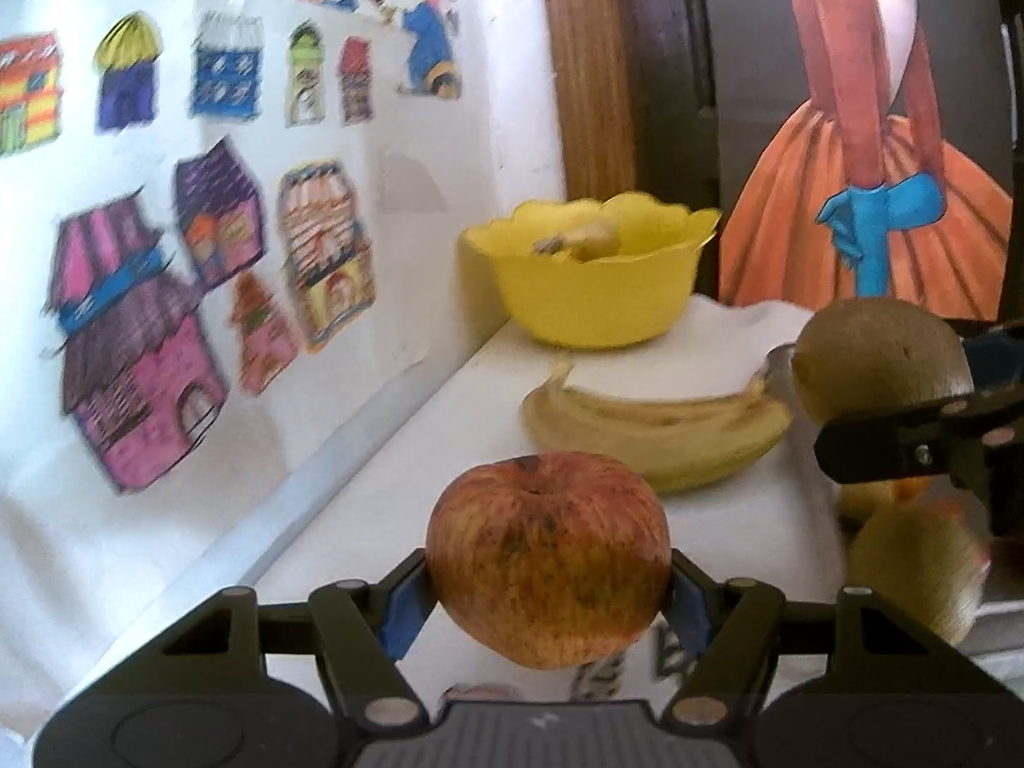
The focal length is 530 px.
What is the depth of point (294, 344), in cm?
25.3
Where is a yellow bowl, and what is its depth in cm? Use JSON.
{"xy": [623, 299], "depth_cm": 38.9}
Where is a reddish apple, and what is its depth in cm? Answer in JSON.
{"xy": [548, 555], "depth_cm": 11.4}
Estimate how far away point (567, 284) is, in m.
0.378
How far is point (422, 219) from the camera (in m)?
0.377
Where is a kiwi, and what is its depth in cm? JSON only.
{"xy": [863, 354], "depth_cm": 12.6}
